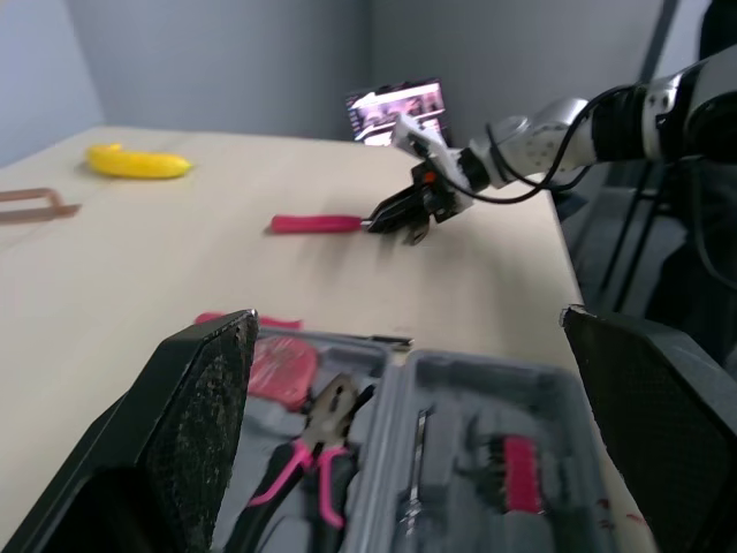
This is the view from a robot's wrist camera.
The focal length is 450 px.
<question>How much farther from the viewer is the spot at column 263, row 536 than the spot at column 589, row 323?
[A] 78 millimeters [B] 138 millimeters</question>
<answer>[B]</answer>
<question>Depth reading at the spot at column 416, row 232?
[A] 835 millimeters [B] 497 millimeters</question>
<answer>[B]</answer>
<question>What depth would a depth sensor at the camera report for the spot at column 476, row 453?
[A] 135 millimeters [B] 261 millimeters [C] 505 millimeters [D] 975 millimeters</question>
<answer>[B]</answer>
